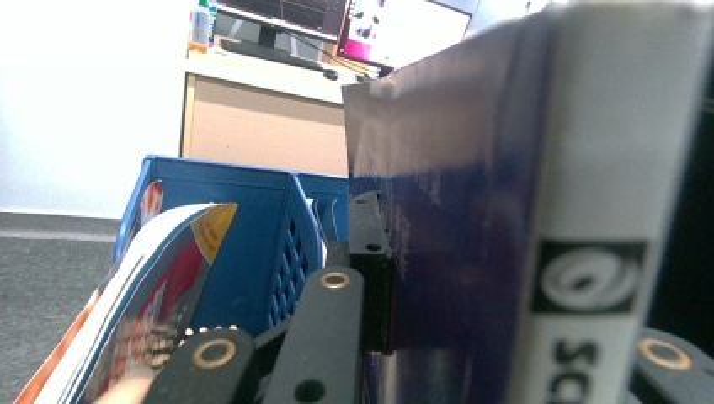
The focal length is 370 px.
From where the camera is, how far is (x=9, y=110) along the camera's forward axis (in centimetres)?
112.0

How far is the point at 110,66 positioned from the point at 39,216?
2.017 ft

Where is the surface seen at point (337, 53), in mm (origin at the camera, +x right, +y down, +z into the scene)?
(-98, -713, 1744)

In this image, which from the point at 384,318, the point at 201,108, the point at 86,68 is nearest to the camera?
the point at 384,318

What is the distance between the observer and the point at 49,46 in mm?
1076

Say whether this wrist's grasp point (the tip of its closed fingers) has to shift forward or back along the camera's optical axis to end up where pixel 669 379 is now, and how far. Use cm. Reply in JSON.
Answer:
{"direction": "back", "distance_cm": 5.9}

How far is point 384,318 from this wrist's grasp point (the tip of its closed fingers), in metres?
0.03

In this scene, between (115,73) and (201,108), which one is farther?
(201,108)

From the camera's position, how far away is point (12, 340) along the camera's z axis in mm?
956

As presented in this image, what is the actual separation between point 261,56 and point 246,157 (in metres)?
0.44

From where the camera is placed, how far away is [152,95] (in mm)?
1221

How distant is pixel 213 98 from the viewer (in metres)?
1.31

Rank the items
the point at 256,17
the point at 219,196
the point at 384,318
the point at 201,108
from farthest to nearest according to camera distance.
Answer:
the point at 256,17
the point at 201,108
the point at 219,196
the point at 384,318

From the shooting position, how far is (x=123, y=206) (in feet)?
4.51

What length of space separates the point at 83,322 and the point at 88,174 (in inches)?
57.73

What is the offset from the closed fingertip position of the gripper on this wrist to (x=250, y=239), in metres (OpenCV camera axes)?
(-0.084, 0.019, 0.138)

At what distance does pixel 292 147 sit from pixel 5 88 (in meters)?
0.89

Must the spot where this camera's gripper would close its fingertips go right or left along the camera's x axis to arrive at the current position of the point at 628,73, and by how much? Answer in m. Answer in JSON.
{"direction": "right", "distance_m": 0.016}

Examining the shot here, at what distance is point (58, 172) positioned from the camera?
1248mm

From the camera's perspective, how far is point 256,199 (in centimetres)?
23.9

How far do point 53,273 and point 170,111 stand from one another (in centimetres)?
64.8

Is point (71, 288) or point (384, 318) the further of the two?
point (71, 288)

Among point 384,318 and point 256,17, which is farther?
point 256,17

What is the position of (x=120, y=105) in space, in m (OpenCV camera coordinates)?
(-0.790, -0.322, 1.206)

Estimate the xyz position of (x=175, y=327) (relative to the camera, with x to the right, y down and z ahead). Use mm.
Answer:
(-122, 84, 244)

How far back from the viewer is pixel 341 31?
67.03 inches

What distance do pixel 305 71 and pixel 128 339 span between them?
61.19 inches
